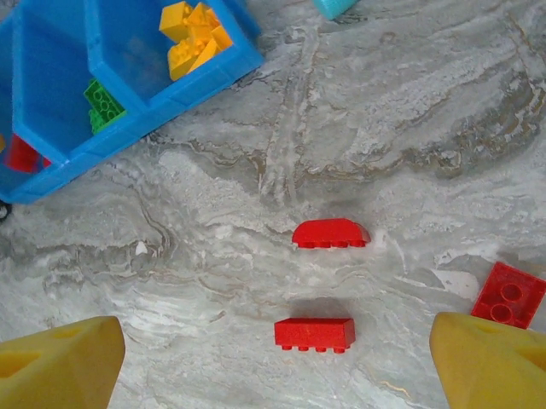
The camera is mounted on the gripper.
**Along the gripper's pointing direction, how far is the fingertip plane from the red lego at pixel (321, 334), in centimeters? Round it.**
Around 13 centimeters

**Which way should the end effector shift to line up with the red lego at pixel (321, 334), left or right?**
Right

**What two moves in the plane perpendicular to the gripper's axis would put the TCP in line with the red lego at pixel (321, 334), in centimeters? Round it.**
Right 4 centimeters; down 14 centimeters

